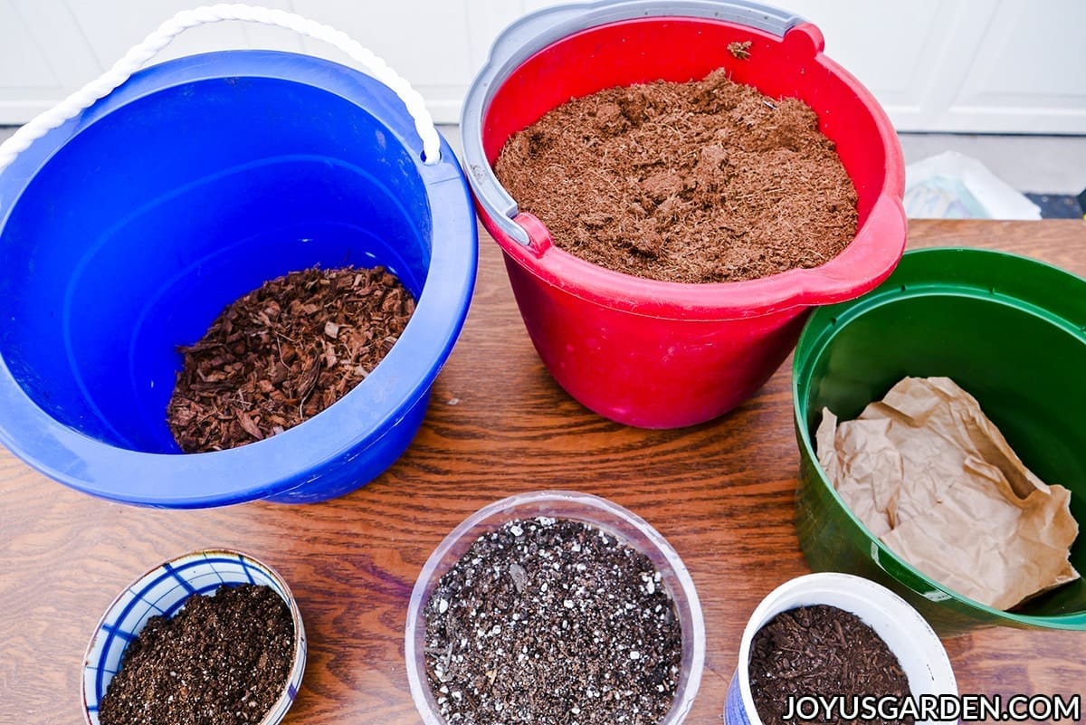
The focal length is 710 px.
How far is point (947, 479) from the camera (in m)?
0.69
